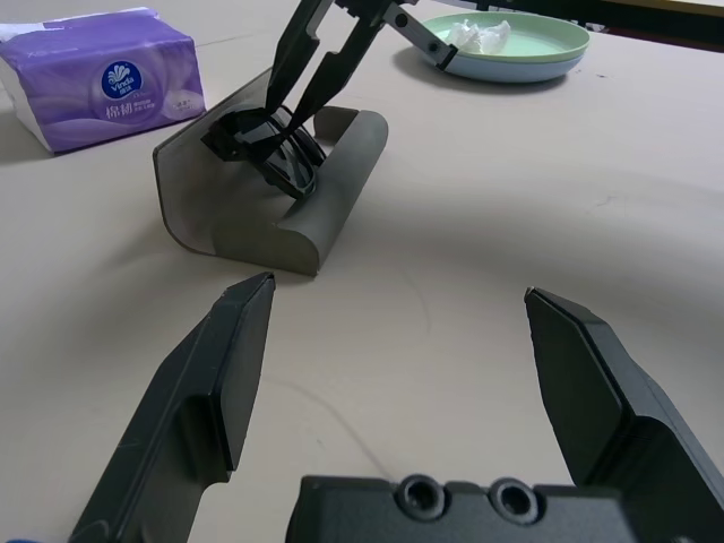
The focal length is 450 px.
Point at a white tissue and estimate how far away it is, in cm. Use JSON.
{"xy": [476, 40], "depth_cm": 44.3}
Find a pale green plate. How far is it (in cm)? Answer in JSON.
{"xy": [539, 40], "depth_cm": 54.3}
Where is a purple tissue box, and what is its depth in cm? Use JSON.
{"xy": [88, 79], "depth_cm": 29.9}
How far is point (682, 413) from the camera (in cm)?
18.2
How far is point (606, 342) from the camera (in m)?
0.09
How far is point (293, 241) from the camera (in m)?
0.22
